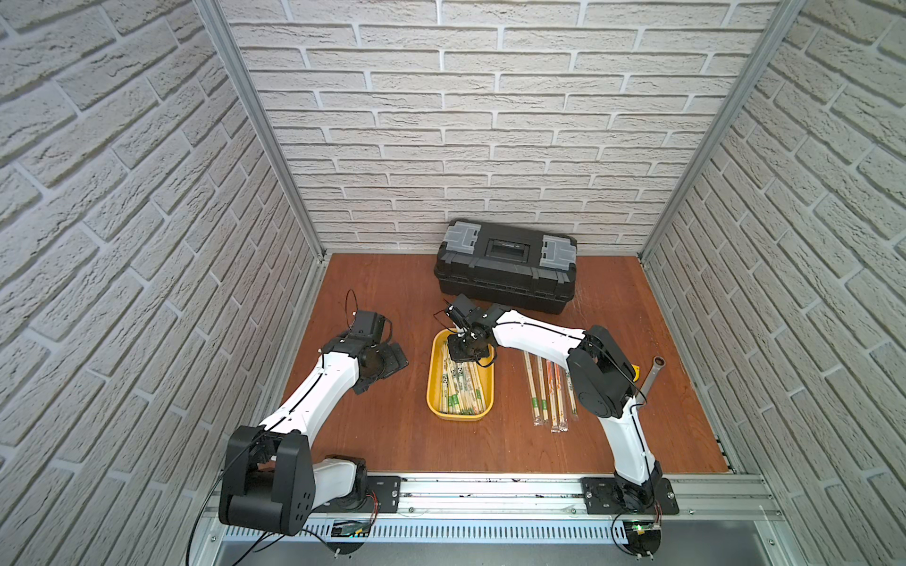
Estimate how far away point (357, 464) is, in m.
0.658
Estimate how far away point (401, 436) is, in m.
0.842
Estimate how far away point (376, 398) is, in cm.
89.7
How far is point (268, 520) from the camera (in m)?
0.408
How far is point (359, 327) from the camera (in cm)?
69.0
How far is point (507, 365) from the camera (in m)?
0.963
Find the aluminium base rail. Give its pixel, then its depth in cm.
(364, 520), 73.9 cm
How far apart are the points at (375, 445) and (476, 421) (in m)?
0.251
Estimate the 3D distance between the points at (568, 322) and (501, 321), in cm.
45.4
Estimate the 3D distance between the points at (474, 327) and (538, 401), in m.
0.333
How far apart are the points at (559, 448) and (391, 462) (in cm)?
40.3
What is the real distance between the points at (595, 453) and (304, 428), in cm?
67.8
